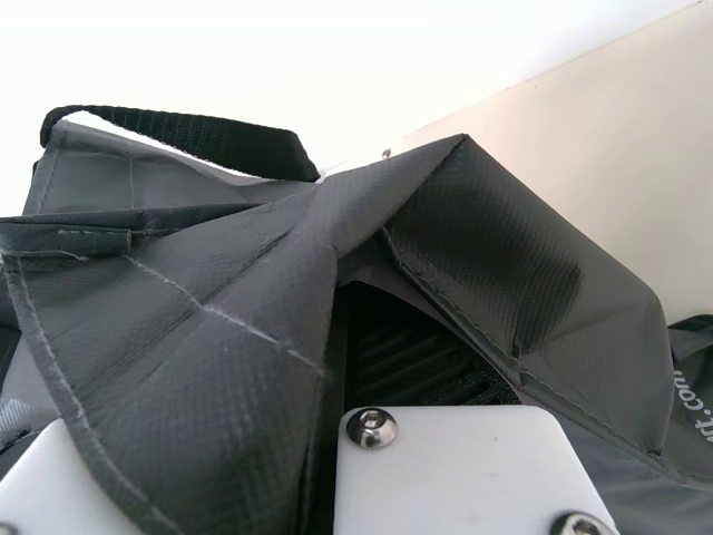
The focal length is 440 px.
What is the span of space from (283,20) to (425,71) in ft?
0.51

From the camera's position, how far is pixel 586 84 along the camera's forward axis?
1.313 feet

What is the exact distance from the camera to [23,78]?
0.58 meters

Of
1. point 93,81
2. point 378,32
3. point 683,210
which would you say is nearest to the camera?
point 683,210

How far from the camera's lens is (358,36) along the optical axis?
43.1 centimetres

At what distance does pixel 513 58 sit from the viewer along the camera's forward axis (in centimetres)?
42.9

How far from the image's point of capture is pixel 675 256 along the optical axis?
313mm

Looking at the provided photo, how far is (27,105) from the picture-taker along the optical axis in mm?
637

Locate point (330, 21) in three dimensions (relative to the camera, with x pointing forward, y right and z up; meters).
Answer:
(0.416, -0.026, 0.235)

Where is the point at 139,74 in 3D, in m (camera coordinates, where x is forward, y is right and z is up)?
(0.547, -0.275, 0.243)

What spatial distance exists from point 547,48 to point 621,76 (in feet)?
0.24

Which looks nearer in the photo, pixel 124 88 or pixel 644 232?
pixel 644 232

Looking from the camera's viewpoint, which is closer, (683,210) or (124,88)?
(683,210)

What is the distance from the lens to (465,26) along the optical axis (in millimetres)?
396

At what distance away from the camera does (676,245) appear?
12.36 inches

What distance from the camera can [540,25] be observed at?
15.05 inches

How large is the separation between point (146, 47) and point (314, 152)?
0.28 metres

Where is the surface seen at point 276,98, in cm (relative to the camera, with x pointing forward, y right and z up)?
(56.4, -10.4, 21.8)

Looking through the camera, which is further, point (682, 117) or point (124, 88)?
point (124, 88)

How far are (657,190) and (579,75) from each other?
0.14 meters

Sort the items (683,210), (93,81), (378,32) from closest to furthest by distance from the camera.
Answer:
1. (683,210)
2. (378,32)
3. (93,81)

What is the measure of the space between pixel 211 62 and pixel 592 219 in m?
0.44

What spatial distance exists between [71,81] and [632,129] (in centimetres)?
66.2
